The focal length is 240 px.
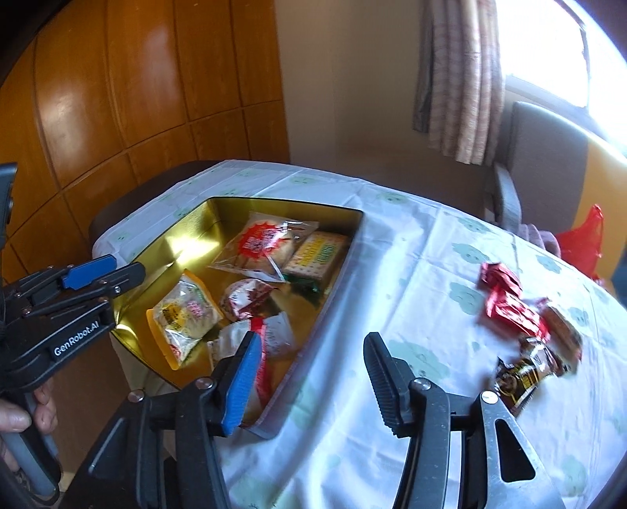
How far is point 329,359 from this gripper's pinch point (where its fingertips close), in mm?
93

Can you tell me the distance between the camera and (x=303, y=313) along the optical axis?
0.254 meters

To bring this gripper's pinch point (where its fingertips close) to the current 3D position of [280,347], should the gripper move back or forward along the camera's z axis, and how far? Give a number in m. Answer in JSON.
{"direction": "forward", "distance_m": 0.077}

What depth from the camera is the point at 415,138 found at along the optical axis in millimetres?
1083

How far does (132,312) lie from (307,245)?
263 mm

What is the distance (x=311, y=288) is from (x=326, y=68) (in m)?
1.541

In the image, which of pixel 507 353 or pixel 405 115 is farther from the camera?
pixel 405 115

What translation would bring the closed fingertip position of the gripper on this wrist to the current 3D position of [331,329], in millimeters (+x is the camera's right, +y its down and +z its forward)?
(19, 19, 106)

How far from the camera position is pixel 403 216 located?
1.261ft

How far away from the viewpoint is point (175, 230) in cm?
33.2

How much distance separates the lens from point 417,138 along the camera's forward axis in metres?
1.078

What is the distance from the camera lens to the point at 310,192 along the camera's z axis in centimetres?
46.8

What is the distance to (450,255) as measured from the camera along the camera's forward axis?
1.023ft

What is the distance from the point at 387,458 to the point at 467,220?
41.1cm

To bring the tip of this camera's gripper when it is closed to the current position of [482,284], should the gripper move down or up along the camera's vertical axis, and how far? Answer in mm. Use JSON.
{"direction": "up", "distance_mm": 22}

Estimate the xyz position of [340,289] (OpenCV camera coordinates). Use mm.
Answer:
(33, 19, 271)

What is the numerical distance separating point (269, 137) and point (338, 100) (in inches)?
22.06

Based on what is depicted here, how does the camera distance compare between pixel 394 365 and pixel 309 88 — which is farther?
pixel 309 88

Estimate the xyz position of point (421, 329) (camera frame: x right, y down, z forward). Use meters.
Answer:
(0.116, 0.058, 0.231)

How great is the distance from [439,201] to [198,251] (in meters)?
1.313

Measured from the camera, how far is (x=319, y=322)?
180 mm

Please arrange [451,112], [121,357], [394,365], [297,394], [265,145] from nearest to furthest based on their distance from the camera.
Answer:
[394,365]
[297,394]
[121,357]
[451,112]
[265,145]

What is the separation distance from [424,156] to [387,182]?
30.6cm

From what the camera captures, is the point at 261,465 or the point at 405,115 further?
the point at 405,115

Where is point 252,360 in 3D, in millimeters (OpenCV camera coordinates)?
(-27, 40, 102)

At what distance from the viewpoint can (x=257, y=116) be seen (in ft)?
4.374

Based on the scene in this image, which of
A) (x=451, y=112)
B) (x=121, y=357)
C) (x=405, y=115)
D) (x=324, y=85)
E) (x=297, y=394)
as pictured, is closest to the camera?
(x=297, y=394)
